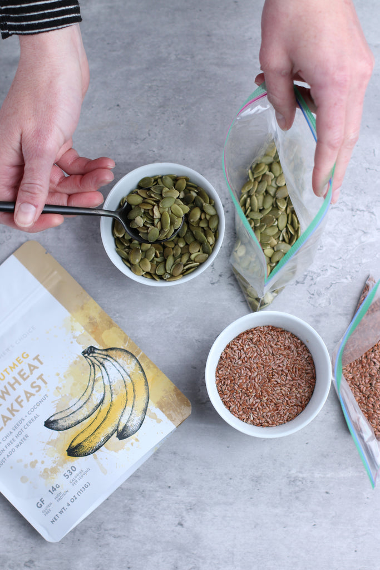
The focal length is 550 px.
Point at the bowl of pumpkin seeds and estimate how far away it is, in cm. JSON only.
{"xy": [161, 220], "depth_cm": 46.5}
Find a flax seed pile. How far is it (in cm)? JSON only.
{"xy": [265, 376], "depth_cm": 47.8}
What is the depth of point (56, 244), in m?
0.510
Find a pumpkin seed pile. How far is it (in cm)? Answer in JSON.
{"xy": [269, 207], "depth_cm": 47.0}
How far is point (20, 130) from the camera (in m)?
0.428
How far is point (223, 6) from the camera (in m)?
0.517
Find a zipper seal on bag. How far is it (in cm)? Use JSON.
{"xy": [325, 202], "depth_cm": 36.7}
